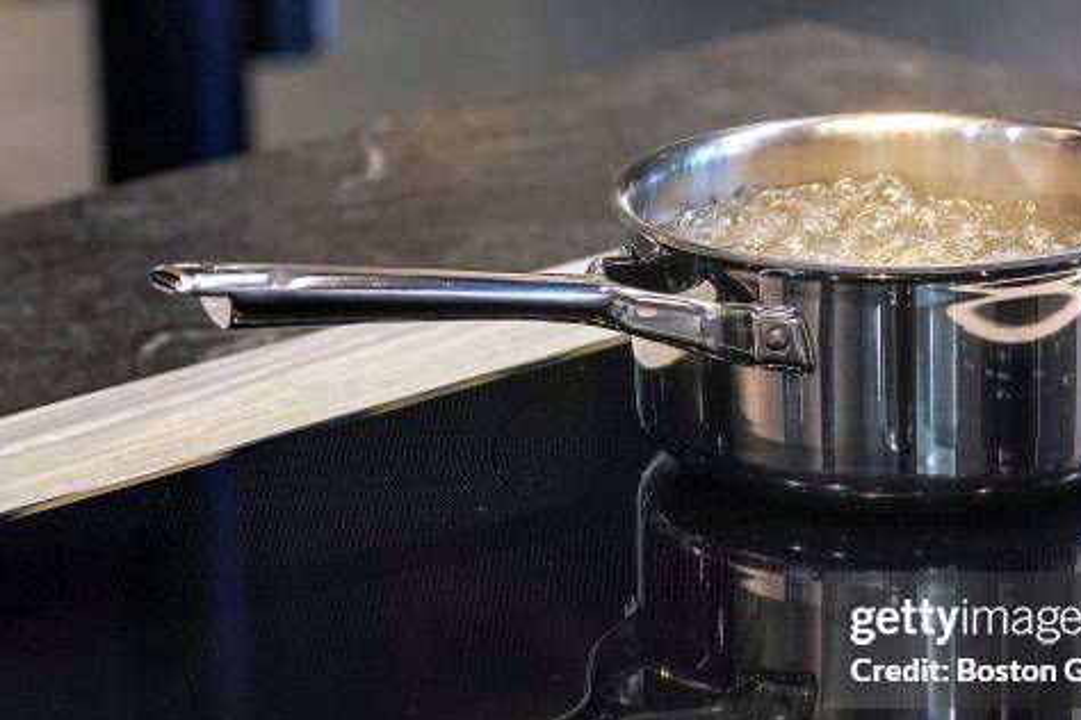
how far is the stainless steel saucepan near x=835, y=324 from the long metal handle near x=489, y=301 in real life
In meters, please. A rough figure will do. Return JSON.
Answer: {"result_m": 0.11}
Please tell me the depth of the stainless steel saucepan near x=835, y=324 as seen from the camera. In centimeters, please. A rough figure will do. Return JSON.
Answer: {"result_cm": 111}
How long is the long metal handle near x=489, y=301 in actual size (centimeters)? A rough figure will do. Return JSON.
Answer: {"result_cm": 20}
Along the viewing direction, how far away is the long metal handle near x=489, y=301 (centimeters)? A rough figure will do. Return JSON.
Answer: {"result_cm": 111}
